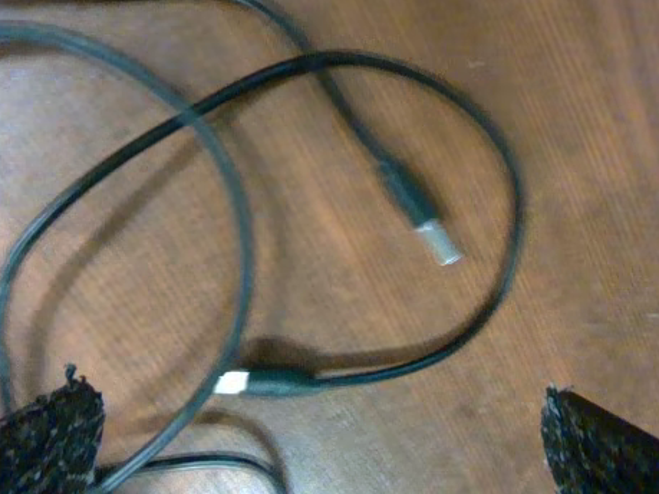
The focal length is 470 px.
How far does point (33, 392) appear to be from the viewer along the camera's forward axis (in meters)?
0.12

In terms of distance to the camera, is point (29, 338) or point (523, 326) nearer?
point (29, 338)

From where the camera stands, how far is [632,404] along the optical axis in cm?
16.0

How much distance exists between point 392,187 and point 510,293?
51 millimetres

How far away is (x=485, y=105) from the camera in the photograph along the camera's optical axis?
0.450 feet

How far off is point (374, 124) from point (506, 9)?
0.05m

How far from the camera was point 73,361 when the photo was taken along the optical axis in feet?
0.41

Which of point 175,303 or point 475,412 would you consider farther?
point 475,412

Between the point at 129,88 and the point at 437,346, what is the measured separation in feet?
0.37

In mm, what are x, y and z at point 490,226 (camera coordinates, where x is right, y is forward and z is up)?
(49, 142, 6)

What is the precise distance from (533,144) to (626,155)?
0.112 ft

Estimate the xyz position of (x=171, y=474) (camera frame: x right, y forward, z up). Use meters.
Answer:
(-0.045, 0.134, -0.066)

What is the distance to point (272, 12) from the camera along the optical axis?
12.3 cm

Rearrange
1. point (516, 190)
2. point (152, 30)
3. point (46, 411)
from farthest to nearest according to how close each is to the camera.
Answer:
1. point (516, 190)
2. point (152, 30)
3. point (46, 411)

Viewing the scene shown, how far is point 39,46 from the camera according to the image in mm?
115

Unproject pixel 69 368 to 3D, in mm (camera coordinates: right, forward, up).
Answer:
(-70, 125, -33)

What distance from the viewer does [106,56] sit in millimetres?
118

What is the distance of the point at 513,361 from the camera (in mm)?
149

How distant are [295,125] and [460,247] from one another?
6.1cm

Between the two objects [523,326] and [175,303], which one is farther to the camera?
[523,326]

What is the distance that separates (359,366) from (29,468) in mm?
88

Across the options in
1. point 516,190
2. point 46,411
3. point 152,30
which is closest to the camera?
point 46,411

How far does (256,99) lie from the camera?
12.5cm
